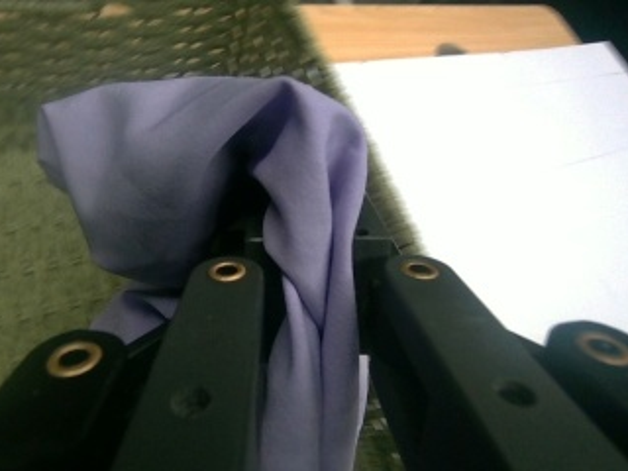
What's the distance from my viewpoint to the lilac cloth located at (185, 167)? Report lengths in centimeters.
Roughly 9.4 cm

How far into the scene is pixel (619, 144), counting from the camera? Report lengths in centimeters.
Roughly 50.3 cm

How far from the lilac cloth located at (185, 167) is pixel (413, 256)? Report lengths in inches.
Roughly 2.1 in

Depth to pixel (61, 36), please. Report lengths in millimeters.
Roughly 224 mm

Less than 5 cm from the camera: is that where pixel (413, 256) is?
No

